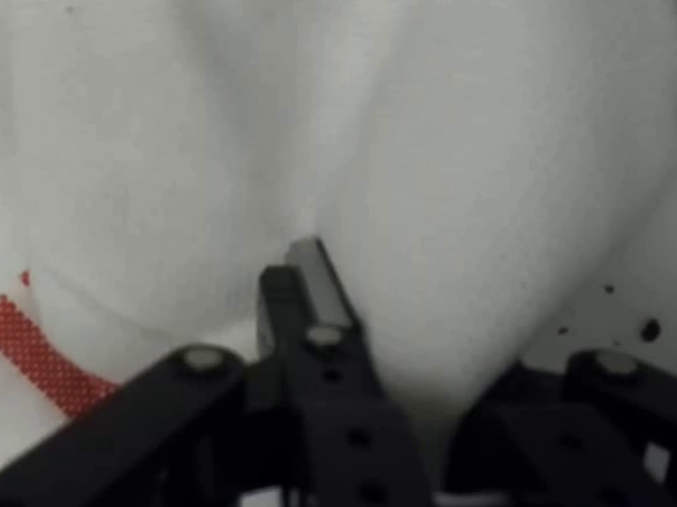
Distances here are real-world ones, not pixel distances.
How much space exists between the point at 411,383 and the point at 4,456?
0.116 m

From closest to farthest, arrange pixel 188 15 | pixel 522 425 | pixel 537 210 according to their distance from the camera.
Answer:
1. pixel 522 425
2. pixel 537 210
3. pixel 188 15

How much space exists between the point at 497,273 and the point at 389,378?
24 millimetres

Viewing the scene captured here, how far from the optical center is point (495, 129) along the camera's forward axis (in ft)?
0.440

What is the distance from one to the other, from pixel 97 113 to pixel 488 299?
0.089 m

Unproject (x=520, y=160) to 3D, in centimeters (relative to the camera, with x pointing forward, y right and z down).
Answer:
(13.3, 2.7, -1.4)

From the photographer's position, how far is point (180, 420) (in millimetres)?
105

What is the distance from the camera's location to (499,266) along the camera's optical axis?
5.22 inches

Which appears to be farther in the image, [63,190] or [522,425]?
[63,190]

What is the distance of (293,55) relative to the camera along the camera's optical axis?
159mm

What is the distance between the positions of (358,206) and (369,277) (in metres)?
0.014

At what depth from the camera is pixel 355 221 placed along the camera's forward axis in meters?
0.147

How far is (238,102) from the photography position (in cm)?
16.7

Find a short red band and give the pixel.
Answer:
(36,360)

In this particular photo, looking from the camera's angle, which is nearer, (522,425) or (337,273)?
(522,425)

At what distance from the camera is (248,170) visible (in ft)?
0.562

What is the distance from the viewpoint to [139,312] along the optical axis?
182 mm

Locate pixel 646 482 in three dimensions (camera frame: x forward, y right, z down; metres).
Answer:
(0.101, 0.033, 0.025)
